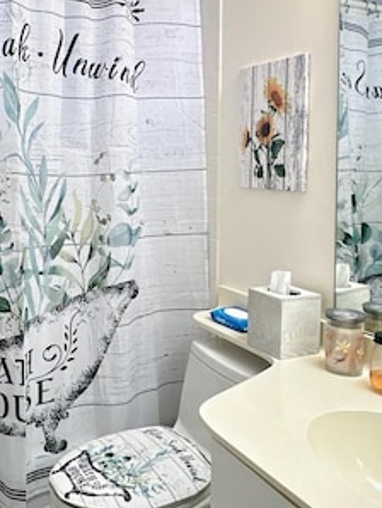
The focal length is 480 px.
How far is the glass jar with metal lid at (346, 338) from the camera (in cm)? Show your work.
Endpoints: (344, 308), (344, 376)
Physical span ≈ 16.7 cm
Span in the image = 376 - 308 = 68 px
Distance from the camera = focal length · physical span / span in the image = 480 · 16.7 / 68 = 117.9 cm
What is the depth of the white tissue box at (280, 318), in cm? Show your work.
Endpoints: (247, 322), (321, 322)
Physical span ≈ 20.1 cm
Span in the image = 321 - 247 = 74 px
Distance from the camera = focal length · physical span / span in the image = 480 · 20.1 / 74 = 130.4 cm
